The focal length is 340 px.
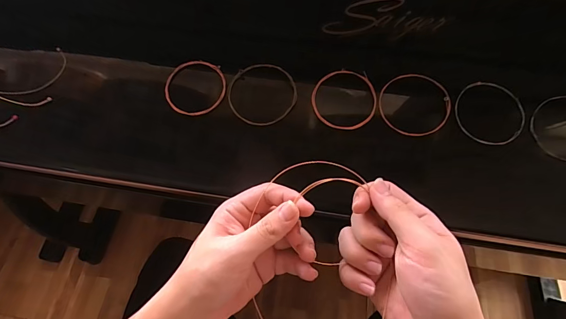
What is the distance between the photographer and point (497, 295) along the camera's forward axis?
39.75 inches

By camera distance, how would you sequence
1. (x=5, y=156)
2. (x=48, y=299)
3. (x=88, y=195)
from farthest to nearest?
(x=88, y=195) > (x=48, y=299) > (x=5, y=156)

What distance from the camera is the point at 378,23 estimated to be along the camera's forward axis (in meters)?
0.364

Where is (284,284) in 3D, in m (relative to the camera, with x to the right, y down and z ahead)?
(0.002, 0.368, 1.013)

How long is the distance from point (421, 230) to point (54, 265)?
1.176m

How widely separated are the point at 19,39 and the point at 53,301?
84.6 centimetres

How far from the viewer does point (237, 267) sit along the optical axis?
23.9cm

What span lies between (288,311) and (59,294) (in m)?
0.691

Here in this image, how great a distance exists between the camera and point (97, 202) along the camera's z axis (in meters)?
1.128

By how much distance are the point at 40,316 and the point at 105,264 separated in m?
0.214

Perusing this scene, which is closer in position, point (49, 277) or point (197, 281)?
point (197, 281)

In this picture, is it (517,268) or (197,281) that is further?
(517,268)

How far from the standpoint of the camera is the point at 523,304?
0.983 meters

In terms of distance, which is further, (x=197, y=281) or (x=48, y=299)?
(x=48, y=299)

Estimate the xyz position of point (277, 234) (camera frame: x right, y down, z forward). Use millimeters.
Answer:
(-4, 54, 245)

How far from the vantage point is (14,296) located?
101.3 centimetres

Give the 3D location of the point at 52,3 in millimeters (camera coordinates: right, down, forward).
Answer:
(-359, -242, 522)

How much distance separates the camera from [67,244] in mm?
1064

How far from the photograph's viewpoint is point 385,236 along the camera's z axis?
25.1cm

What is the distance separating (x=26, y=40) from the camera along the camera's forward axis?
0.511 meters

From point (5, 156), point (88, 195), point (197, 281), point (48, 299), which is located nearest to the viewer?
point (197, 281)

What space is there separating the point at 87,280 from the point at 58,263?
101 millimetres

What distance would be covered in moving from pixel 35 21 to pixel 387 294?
60.7cm
